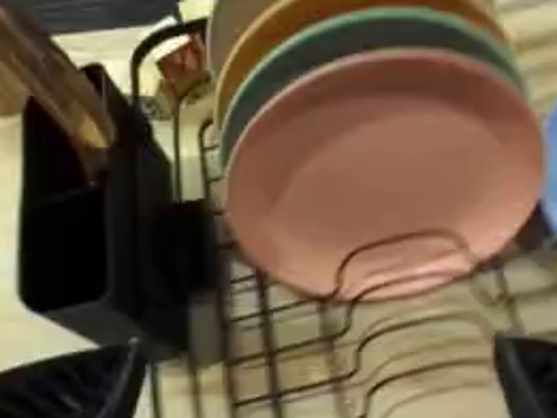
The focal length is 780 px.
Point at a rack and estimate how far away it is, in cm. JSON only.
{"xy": [314, 378], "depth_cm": 48.0}
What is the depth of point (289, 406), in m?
0.47
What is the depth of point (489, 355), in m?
0.47
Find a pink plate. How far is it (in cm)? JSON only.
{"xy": [387, 171], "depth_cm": 43.5}
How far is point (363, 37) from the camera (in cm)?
36.8
